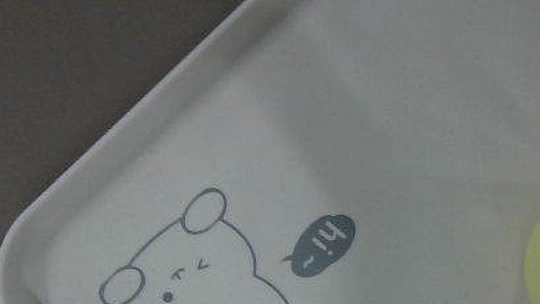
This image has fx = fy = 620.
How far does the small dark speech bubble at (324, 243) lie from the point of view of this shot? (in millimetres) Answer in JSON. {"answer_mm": 243}
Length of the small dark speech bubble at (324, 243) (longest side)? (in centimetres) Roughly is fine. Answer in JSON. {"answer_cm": 3}
